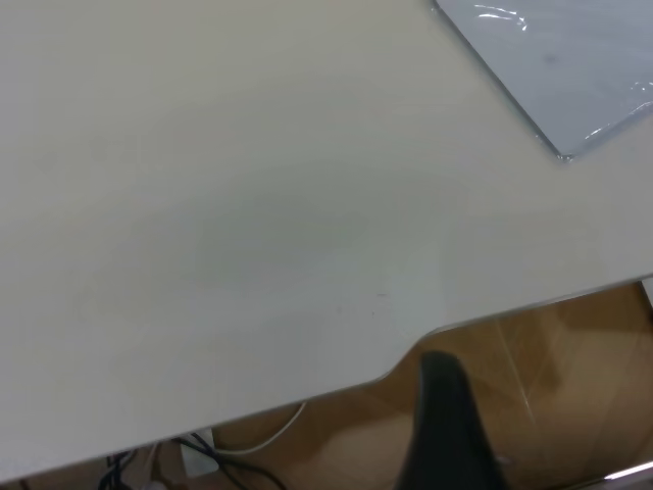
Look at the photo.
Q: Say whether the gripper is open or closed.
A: It's not possible to tell, because only a blurry dark shape that may be part of the gripper is visible at the bottom edge.
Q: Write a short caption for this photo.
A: Pale tabletop with a shiny grey item
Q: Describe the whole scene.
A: A pale, mostly bare tabletop with a stepped, curved front edge fills most of the view, with a flat grey item that has a shiny, plastic-like surface in the top right corner. Below the table edge there is a brown surface with some black and white cables at the lower left. A blurry dark shape sticks up from the bottom of the photo.
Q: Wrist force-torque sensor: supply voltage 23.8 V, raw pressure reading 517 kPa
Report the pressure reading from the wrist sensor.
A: The pressure reading is 517 kPa.
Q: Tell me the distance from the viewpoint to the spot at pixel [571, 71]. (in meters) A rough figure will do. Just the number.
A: 0.54
